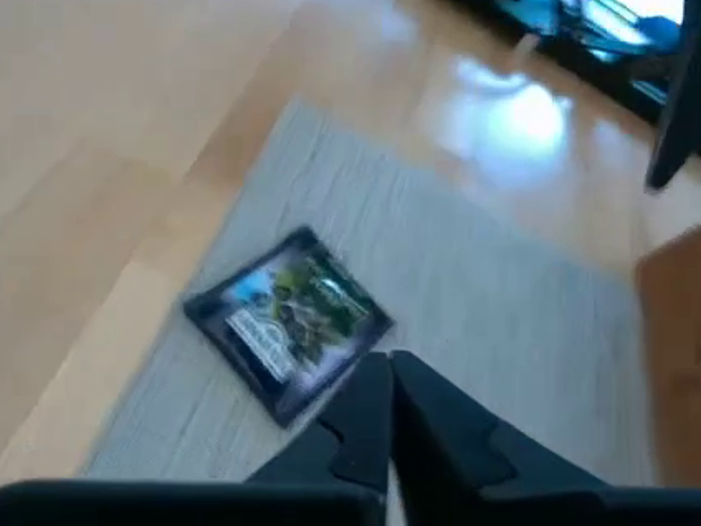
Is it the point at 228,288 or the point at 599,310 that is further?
the point at 599,310

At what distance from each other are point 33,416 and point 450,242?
0.724 ft

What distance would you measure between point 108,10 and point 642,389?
370 mm

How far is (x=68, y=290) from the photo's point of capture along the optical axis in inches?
8.02

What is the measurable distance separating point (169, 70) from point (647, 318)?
0.323 metres

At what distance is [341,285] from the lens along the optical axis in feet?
0.842

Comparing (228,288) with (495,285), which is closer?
(228,288)

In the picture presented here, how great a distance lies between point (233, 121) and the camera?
28.5cm

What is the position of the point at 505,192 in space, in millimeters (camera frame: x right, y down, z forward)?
(101, -46, 355)

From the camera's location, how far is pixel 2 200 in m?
0.210

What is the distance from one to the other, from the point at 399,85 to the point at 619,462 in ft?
0.863

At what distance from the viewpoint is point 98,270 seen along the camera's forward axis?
213 mm

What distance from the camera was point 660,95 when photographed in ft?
1.609

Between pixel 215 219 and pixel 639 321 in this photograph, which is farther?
pixel 639 321

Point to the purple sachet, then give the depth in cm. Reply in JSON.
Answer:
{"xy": [290, 321], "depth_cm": 23.4}

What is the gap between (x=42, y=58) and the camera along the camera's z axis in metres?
0.253

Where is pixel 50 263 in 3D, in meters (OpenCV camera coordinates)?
(-0.118, 0.000, 0.206)

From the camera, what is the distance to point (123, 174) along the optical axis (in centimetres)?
24.1
